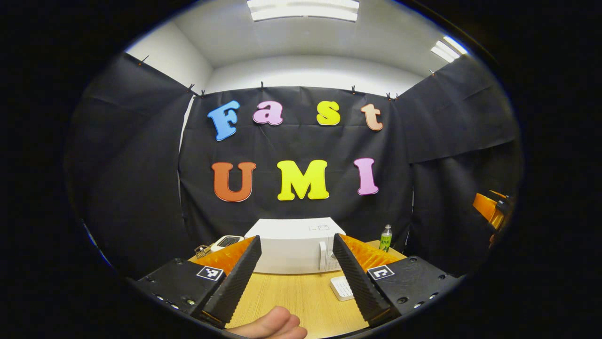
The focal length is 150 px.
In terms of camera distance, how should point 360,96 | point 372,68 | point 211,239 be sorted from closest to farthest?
point 211,239, point 360,96, point 372,68

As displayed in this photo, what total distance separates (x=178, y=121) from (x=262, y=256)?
1.104 meters

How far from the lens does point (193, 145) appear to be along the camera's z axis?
861mm

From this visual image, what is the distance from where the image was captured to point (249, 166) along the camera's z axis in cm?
92.1

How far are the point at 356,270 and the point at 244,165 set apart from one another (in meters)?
0.935

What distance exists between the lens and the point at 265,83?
102.8 cm

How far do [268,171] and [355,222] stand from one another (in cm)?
70.5

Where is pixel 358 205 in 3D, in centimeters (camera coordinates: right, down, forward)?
(39.0, 25.3, 93.0)

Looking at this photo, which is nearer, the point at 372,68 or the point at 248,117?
the point at 248,117

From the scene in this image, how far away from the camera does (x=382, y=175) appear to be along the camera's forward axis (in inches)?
38.12

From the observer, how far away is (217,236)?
831 mm

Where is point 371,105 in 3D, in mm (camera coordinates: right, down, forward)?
(601, -629, 1041)

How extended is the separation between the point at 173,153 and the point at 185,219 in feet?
1.683

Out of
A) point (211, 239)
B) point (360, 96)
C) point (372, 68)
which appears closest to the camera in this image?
point (211, 239)

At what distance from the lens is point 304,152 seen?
0.978 metres

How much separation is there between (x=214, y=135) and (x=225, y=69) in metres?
1.594

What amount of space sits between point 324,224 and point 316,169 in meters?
0.433

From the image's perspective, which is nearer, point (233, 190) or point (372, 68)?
point (233, 190)

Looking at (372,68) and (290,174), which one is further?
(372,68)

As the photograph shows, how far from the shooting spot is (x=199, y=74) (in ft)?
4.053

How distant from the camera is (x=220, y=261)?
87 millimetres

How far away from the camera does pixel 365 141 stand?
3.291 ft

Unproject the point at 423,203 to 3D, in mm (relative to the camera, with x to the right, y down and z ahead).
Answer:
(883, 259, 782)
